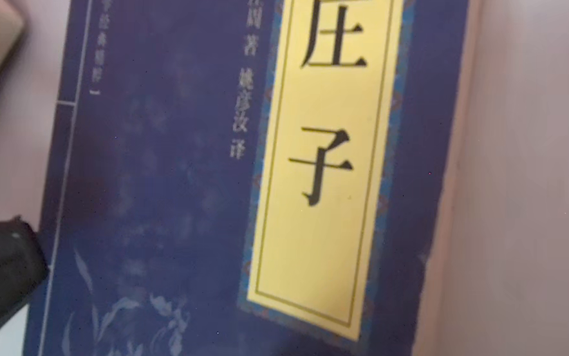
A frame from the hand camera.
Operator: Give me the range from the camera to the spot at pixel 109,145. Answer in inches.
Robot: Roughly 5.7 in.
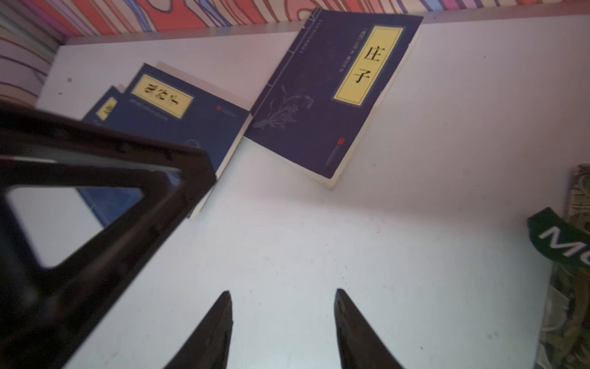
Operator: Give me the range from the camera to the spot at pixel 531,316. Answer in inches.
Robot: Roughly 6.7 in.
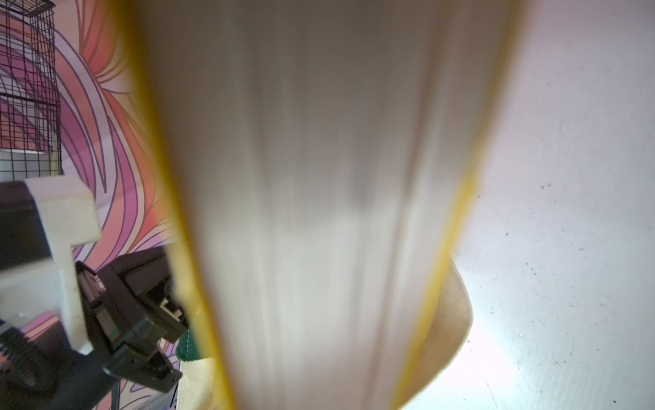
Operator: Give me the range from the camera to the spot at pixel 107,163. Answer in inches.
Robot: Roughly 18.5 in.
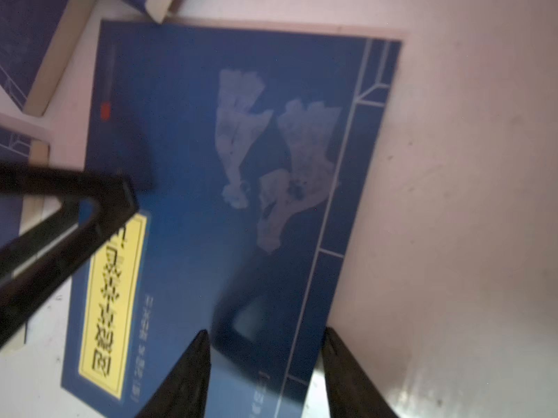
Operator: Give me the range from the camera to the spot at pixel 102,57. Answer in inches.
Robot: Roughly 4.4 in.
